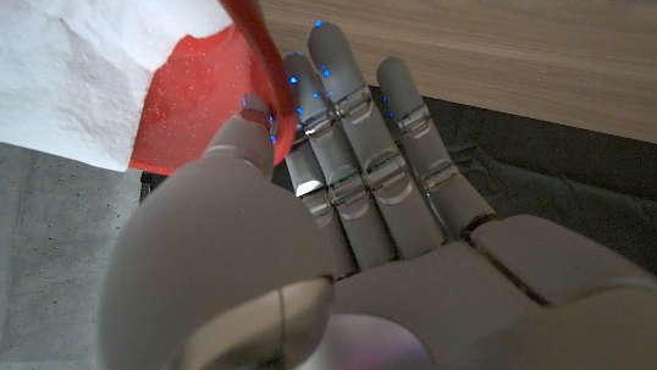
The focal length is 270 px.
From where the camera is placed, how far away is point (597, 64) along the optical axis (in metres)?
0.233

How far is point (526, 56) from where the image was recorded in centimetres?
25.8

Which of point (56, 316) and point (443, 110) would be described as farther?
point (56, 316)

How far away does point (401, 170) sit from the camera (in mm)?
110

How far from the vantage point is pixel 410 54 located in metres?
0.331

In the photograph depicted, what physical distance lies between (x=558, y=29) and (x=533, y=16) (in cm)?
2.6

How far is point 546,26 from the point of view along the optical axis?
0.214 meters

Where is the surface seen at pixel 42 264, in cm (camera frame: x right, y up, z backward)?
(-67.0, -17.4, -67.8)

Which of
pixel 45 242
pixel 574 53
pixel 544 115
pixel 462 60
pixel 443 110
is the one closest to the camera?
pixel 574 53

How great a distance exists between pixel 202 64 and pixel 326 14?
0.207 metres

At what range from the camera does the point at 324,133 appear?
12.3 centimetres

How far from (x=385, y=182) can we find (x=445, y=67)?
0.288 meters

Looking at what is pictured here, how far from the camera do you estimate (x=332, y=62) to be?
0.119m

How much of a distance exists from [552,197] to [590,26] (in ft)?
0.805

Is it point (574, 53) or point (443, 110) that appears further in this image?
point (443, 110)

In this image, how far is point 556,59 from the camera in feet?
0.810

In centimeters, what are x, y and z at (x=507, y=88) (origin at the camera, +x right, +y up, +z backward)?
(22.5, 11.0, -33.2)

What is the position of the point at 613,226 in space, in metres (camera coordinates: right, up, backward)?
(0.386, -0.052, -0.340)

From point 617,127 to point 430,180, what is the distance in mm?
387

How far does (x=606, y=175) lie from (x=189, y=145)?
0.493 m

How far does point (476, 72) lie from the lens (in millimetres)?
320

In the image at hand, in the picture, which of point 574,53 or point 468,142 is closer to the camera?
point 574,53

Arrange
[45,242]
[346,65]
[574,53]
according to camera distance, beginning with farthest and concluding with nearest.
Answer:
[45,242], [574,53], [346,65]
